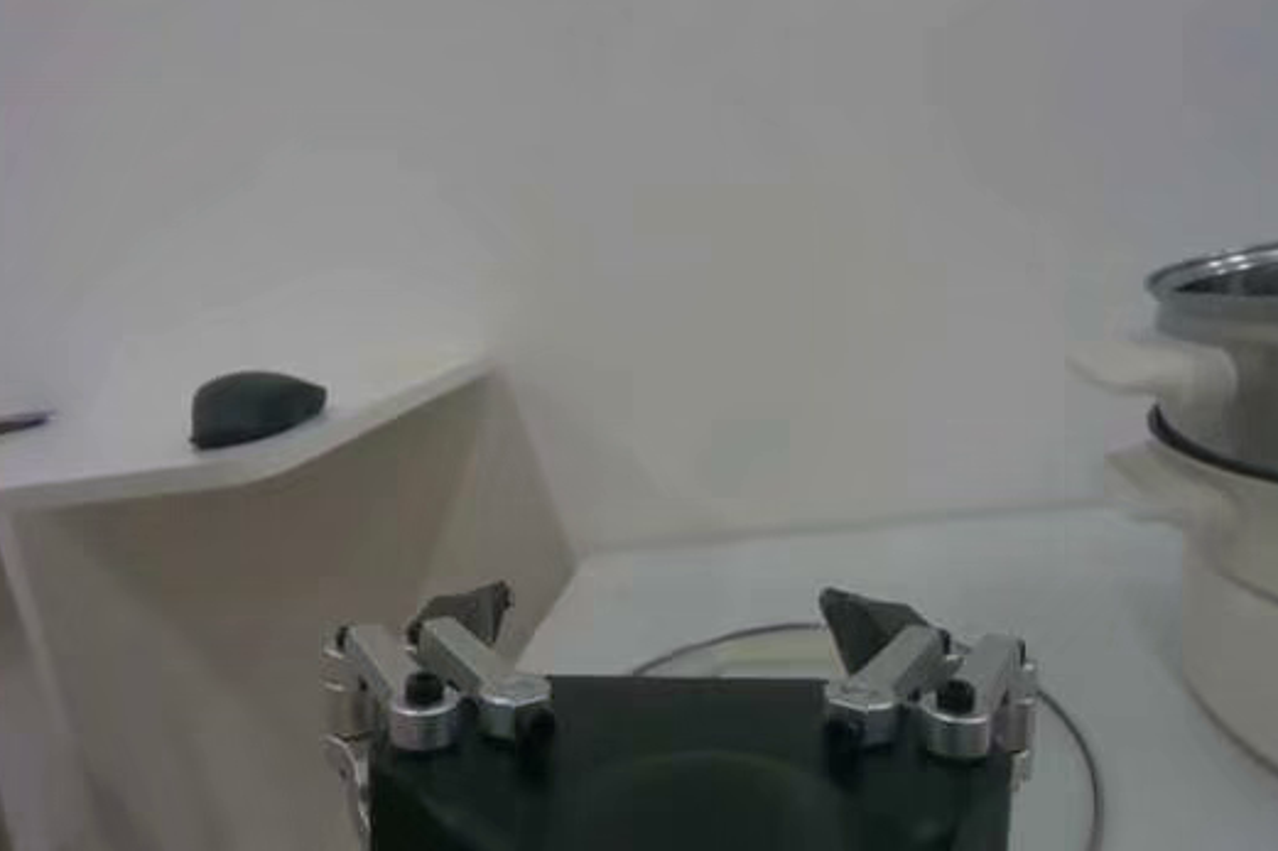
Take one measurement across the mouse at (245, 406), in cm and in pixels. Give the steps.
True size ≈ 9.0 cm
Endpoints: (193, 416), (326, 393)
Size in the image = √((326 - 193)² + (416 - 393)²) = 135 px
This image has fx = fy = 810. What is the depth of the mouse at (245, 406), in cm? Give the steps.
Depth = focal length · true size / size in the image = 810 · 9.0 / 135 = 54.0 cm
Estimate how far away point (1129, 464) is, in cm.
40.7
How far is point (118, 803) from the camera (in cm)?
107.4
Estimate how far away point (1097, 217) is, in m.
0.631
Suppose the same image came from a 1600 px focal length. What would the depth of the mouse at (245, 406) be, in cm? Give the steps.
Depth = focal length · true size / size in the image = 1600 · 9.0 / 135 = 106.7 cm
